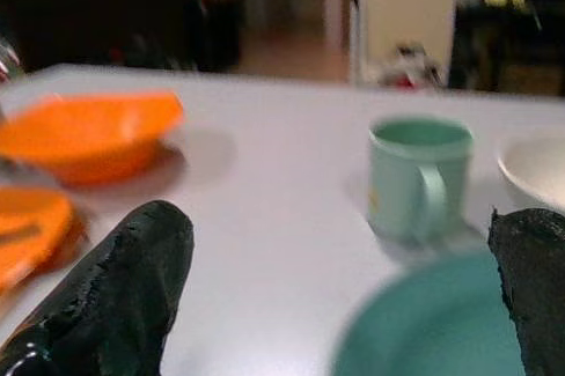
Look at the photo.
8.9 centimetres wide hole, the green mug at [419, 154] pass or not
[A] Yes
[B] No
[A]
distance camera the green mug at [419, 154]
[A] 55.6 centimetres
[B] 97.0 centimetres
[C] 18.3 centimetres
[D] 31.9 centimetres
[D]
